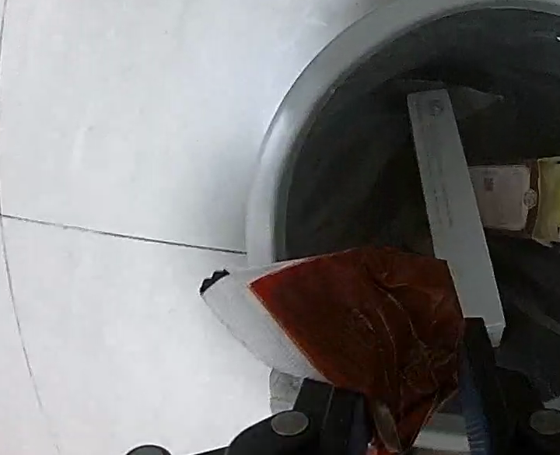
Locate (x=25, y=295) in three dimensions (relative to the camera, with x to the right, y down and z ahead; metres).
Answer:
(-0.343, 0.087, 0.557)

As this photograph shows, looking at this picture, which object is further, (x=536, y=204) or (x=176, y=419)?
(x=176, y=419)

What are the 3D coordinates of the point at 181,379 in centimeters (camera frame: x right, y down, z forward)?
(-12.8, 18.2, 55.4)

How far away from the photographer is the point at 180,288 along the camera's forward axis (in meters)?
0.515

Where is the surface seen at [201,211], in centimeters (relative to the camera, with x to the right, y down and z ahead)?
(-8.1, -1.6, 48.4)

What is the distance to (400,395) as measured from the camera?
0.321 ft

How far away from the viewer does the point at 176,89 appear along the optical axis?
1.478ft

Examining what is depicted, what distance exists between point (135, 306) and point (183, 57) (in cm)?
27.7

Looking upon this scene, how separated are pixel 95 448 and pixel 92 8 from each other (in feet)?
1.912

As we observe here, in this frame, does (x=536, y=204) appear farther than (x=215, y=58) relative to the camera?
No

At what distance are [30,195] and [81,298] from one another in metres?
0.135

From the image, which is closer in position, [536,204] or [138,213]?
[536,204]

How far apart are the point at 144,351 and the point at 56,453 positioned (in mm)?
314

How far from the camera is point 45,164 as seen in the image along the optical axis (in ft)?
1.630

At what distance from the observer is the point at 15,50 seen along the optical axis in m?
0.463

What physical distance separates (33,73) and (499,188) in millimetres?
492

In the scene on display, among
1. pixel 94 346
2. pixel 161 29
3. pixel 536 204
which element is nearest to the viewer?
pixel 536 204

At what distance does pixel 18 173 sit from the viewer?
506 millimetres

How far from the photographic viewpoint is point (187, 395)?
561 mm

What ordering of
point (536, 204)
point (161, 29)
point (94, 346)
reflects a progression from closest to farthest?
point (536, 204) < point (161, 29) < point (94, 346)

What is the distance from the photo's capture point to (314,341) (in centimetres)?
9.5

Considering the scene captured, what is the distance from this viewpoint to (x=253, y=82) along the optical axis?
43.7cm

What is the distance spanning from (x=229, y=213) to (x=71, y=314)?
0.258 m
